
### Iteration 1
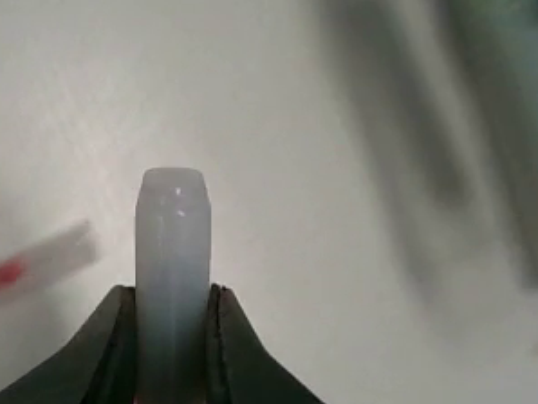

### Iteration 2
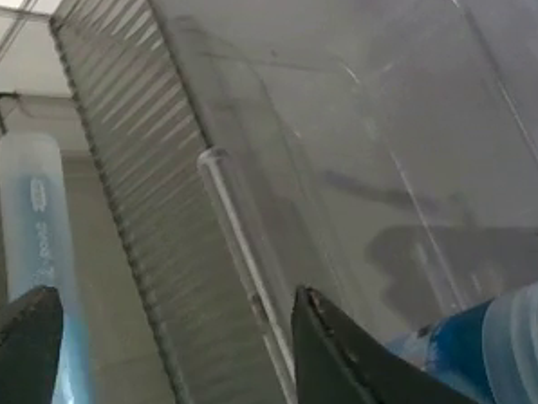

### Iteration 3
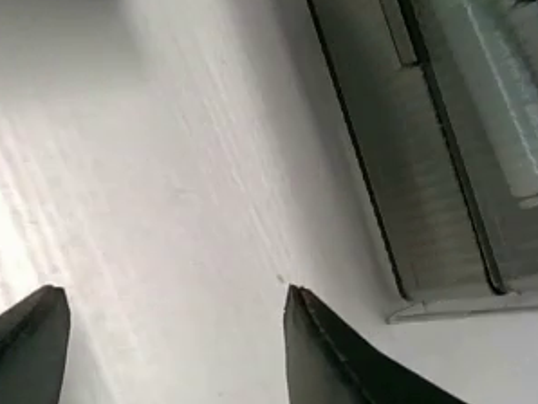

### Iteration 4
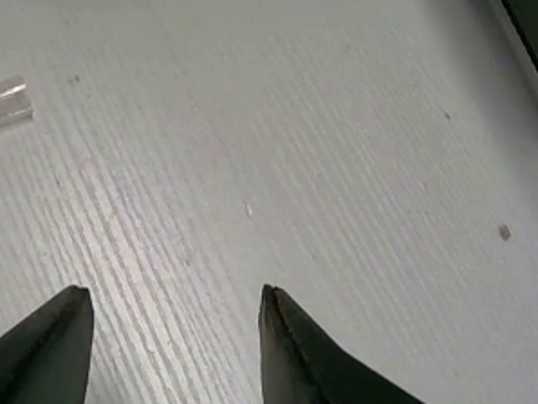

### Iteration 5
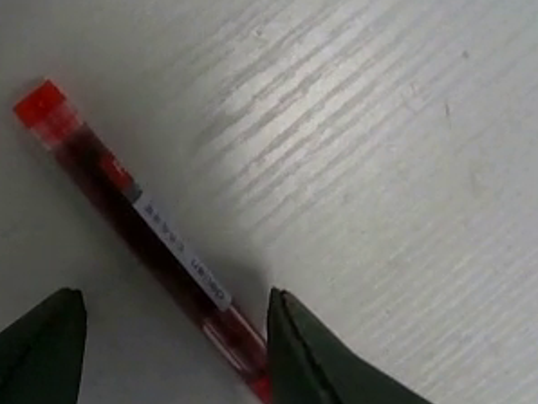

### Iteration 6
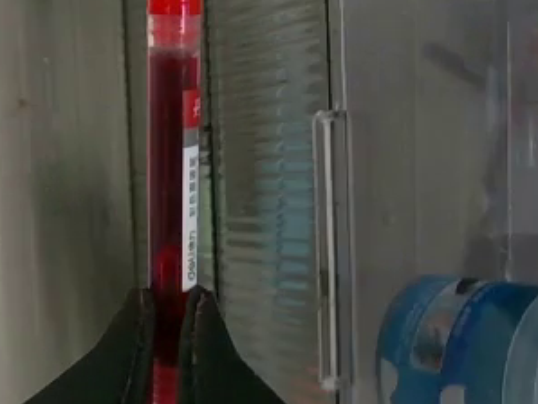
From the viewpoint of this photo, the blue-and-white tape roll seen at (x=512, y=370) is 23 cm away.
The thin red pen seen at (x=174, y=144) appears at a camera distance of 12 cm.
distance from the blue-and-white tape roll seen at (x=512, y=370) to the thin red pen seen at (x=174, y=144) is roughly 16 cm
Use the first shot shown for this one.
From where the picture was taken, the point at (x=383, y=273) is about 29 cm away.
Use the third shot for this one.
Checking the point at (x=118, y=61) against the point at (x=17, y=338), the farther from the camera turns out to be the point at (x=118, y=61).
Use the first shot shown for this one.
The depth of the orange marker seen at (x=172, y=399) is 13 cm.
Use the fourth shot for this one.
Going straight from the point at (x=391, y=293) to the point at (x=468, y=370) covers 4 cm.
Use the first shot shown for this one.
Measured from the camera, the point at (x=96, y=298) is 25 cm away.
